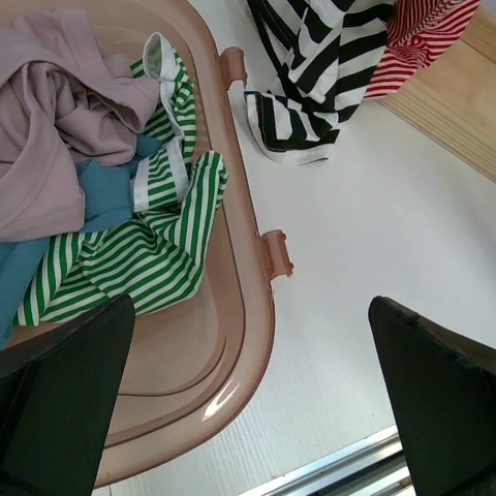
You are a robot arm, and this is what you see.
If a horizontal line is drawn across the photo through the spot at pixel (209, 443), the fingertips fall above it.
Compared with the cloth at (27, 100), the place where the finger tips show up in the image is lower.
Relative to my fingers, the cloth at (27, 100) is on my left.
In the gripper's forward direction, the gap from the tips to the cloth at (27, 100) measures 17.6 centimeters.
